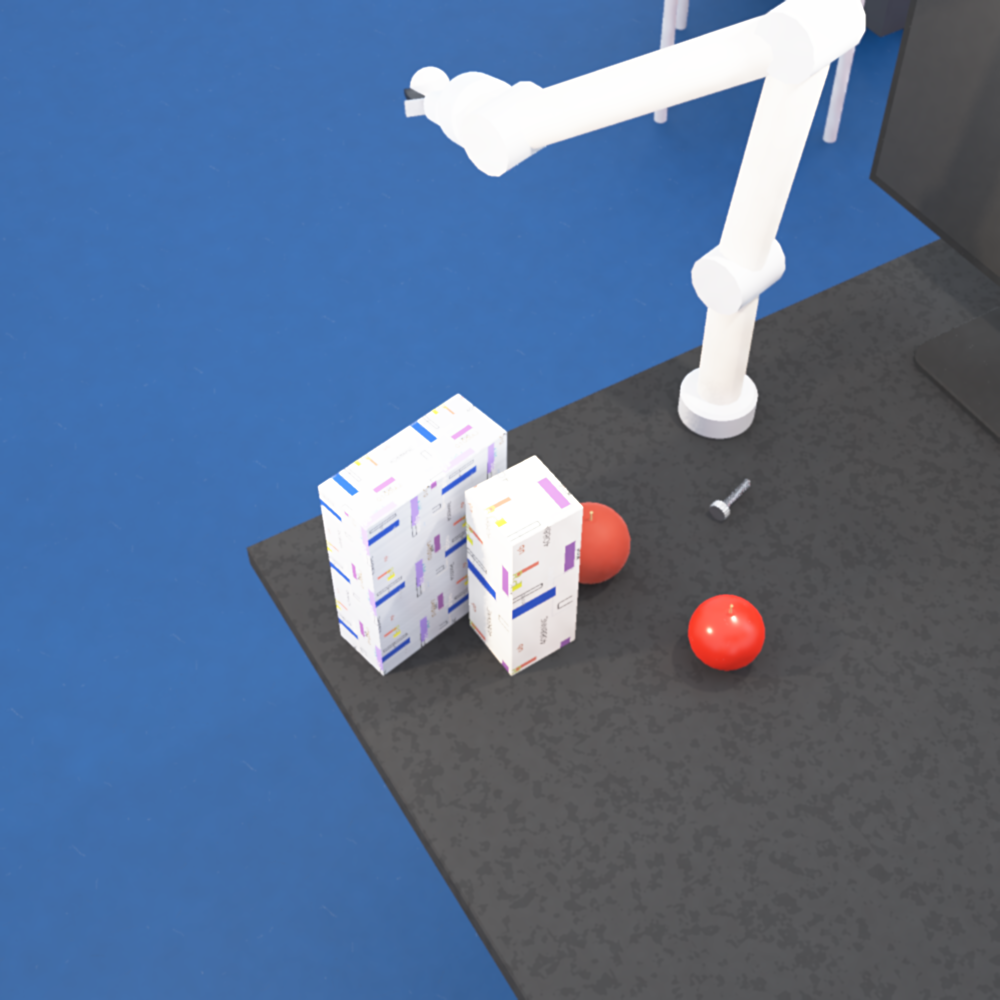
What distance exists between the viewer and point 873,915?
1.19 m

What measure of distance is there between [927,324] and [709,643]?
538 millimetres

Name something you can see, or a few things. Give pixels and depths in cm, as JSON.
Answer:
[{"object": "bolt", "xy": [722, 507], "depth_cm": 143.7}]

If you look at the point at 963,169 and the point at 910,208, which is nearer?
the point at 963,169

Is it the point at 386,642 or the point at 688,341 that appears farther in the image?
the point at 688,341

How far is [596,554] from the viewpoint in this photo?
1351 millimetres

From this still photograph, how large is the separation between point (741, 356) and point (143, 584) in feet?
4.55

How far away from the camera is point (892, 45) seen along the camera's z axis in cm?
352.6

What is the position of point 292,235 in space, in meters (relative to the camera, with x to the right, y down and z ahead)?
(-0.435, -0.554, 3.093)

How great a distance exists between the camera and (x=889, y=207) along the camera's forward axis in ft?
10.31

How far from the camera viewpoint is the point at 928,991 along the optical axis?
114.9cm

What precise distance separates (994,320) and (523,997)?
35.84 inches

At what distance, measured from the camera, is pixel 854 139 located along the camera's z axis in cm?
329.3

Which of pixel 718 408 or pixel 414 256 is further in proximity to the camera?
pixel 414 256

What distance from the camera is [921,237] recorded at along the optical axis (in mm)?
3080

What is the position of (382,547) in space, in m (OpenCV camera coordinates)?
(-0.096, 0.039, 1.205)

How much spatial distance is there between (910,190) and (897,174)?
2.4cm

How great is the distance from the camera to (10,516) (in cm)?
261.1
